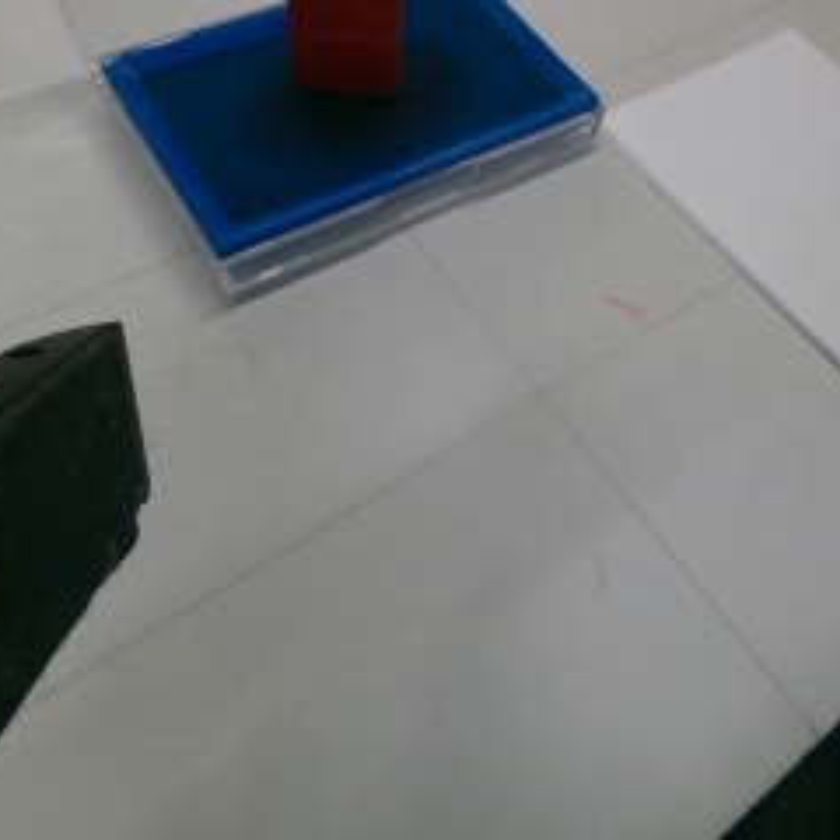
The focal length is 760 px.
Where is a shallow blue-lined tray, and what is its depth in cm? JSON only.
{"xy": [278, 155], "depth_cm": 21.9}
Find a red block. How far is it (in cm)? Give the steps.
Pixel: (334, 43)
Edges: (292, 47), (400, 47)
Span in pixels = 400 - 292 = 108 px
Actual span ≈ 3.2 cm
Depth = focal length · actual span / span in pixels = 760 · 3.2 / 108 = 22.5 cm
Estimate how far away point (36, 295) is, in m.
0.205
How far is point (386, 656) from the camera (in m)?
0.172
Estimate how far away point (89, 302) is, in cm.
20.6
